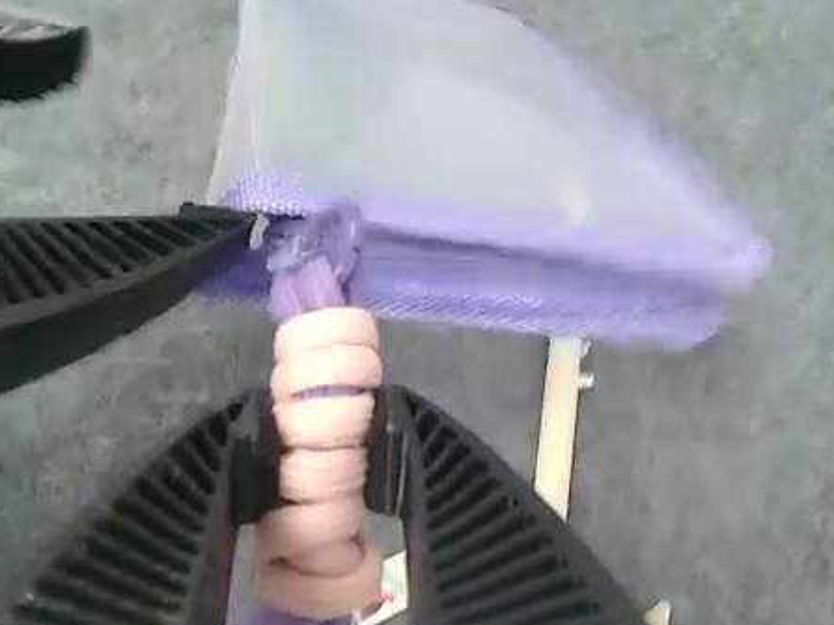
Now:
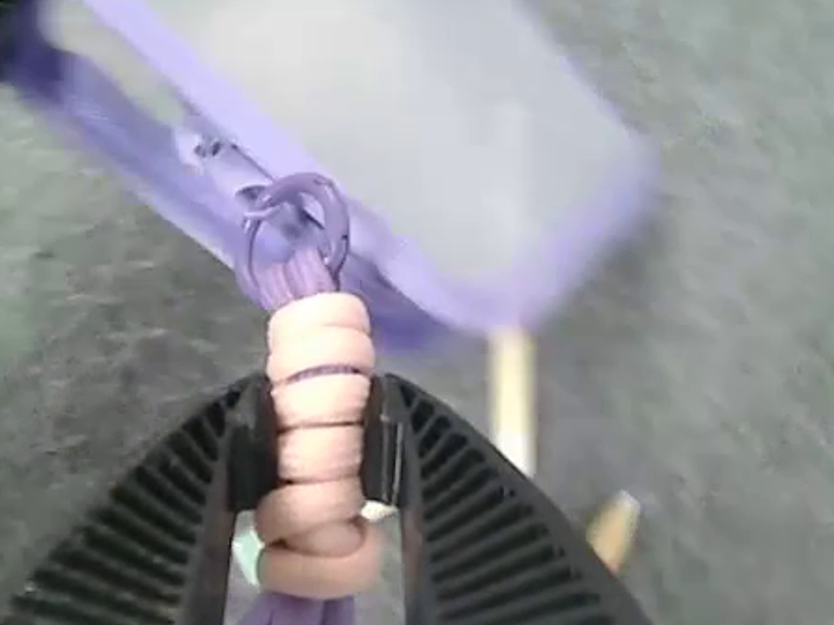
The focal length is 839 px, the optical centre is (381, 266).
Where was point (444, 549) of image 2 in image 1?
on the gripper
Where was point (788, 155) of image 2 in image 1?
out of view
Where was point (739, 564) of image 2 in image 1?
out of view
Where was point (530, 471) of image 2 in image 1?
hidden
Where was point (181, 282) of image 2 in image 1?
[231, 349]
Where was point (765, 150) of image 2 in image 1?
[814, 256]
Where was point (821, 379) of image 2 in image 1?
out of view
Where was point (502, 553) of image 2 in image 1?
on the gripper
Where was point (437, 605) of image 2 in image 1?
on the gripper
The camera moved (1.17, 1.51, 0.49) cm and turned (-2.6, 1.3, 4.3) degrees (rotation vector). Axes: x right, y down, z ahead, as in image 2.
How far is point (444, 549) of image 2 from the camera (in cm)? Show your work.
In image 1: it moves with the camera, so can't triangulate
Estimated depth ≈ 9.5 cm
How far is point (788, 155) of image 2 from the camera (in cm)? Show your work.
In image 1: out of view, so can't triangulate
Estimated depth ≈ 35.0 cm
